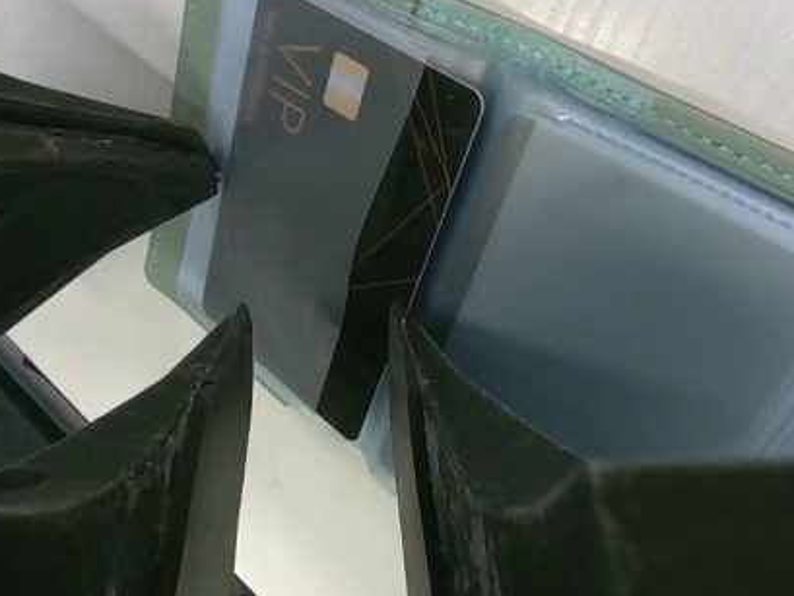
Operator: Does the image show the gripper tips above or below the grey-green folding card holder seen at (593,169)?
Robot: In the image, the gripper tips are below the grey-green folding card holder seen at (593,169).
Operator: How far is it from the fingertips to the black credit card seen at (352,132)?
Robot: I estimate 4.0 cm.
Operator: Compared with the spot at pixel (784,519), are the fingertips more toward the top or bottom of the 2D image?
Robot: The fingertips are nearer the top of the 2D image than the spot at pixel (784,519).
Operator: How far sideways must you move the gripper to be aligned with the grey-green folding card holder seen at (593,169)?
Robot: Roughly 4.4 cm right for the grey-green folding card holder.
